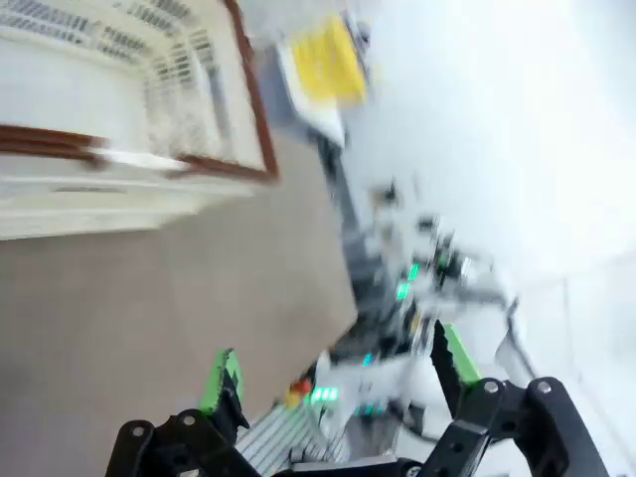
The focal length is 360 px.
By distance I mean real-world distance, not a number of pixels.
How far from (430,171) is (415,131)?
0.536 meters

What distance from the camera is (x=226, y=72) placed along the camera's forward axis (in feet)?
1.295

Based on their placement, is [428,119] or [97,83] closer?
[97,83]

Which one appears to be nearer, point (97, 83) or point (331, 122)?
point (97, 83)

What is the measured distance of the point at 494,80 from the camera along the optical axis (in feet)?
12.366

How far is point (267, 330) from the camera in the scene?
26.73 inches

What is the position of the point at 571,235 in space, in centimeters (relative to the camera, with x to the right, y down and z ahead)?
(319.1, -12.7, 375.6)

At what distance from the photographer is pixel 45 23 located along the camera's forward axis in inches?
10.54

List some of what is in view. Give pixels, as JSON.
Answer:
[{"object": "basket", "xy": [119, 190]}]

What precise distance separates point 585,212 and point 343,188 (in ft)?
10.612

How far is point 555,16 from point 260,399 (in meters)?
5.250

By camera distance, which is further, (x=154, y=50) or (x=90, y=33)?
(x=154, y=50)

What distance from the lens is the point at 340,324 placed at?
1046mm

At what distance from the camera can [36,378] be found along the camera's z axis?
0.256 meters

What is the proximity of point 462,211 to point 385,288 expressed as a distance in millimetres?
1973

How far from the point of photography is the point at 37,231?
0.278 meters

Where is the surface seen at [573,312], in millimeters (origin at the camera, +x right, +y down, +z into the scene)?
(3386, 895, 3878)

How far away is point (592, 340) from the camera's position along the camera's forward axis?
12.440 feet
